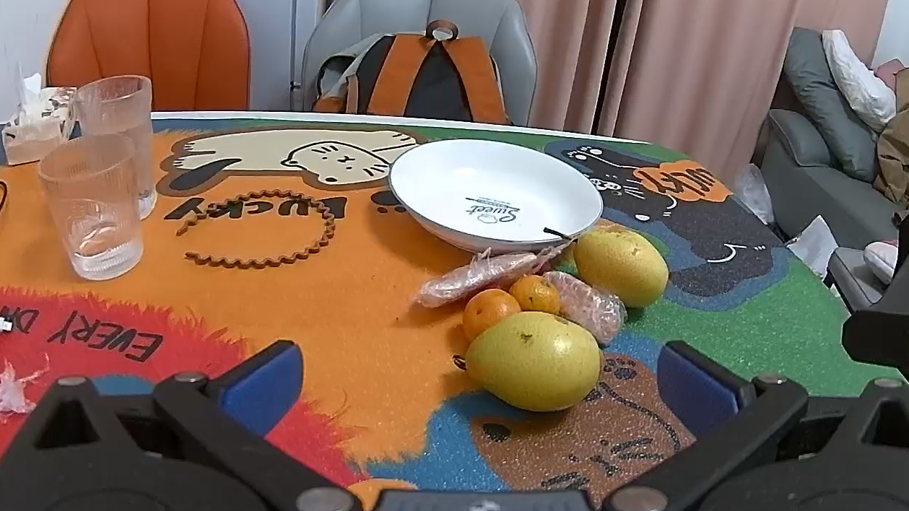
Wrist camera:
Q1. which way does the white plate at 478,193 move in the image to get to the backpack at 434,76, up or down?
A1. Up

Q2. Would the robot find the large yellow pear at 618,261 too wide for its fingers, which open to 100 millimeters? Answer yes or no.
A2. No

Q3. Looking at the large yellow pear, would the backpack at 434,76 have to come closer to the camera or go farther from it to end up there?
A3. Closer

Q4. From the camera's view, to reach the large yellow pear, which way must the backpack at 434,76 travel horizontally?
A4. Right

Q5. Looking at the frame, which way is the backpack at 434,76 from the large yellow pear, up or down?
A5. Up

Q6. Answer right or left: where is the white plate at 478,193 relative to the large yellow pear in the photo?
A6. Left

Q7. With the white plate at 478,193 as the destination, does the backpack at 434,76 travel closer to the camera or farther from the camera?
A7. Closer

